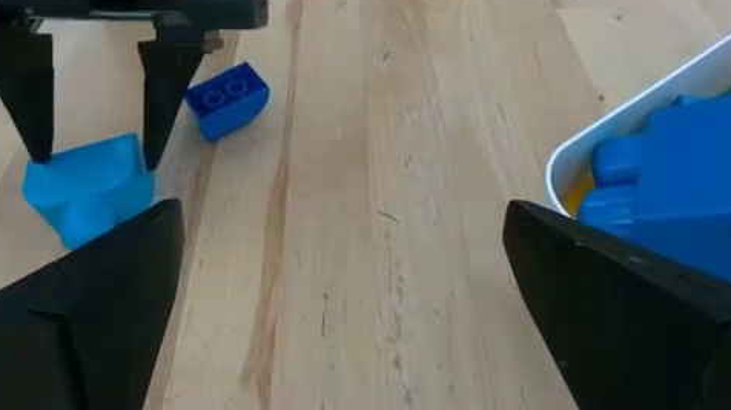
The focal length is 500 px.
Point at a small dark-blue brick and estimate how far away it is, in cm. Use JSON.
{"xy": [224, 100], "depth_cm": 30.7}
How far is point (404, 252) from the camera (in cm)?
25.0
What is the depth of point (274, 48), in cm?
36.9
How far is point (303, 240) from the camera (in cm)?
26.2
